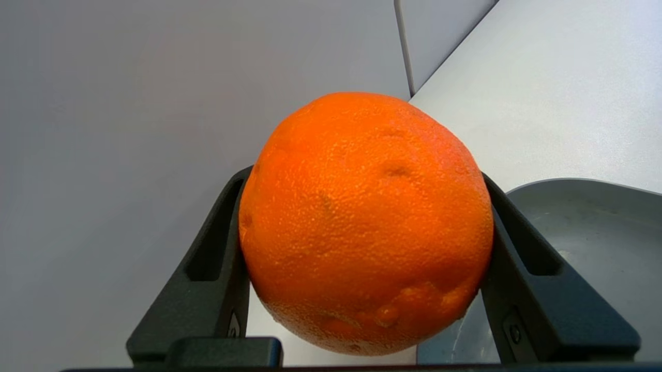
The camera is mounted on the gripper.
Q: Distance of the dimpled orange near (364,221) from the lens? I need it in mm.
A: 69 millimetres
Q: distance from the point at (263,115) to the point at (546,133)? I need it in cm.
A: 17 centimetres
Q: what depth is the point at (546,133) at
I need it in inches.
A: 8 inches
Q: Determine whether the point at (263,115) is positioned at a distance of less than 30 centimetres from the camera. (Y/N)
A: Y
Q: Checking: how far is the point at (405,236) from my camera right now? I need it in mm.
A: 70 millimetres
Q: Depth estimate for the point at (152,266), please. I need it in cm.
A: 17 centimetres
